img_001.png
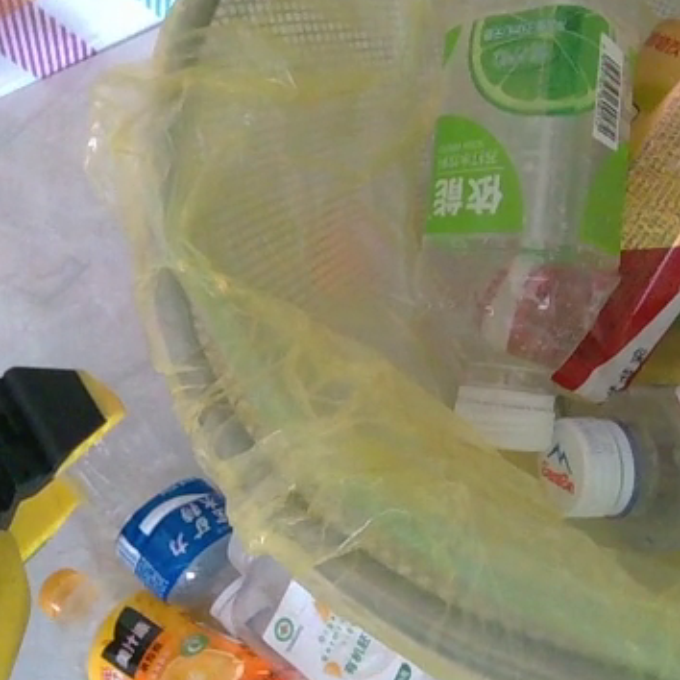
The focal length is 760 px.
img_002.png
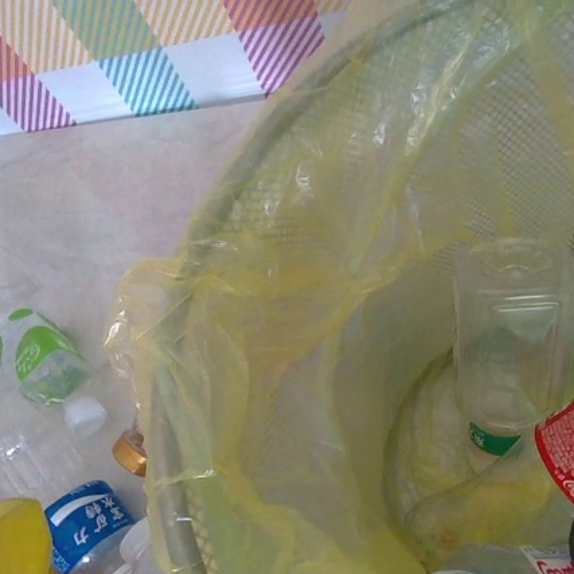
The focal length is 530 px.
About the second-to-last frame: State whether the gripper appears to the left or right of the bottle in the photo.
left
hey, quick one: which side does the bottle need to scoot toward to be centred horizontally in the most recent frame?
right
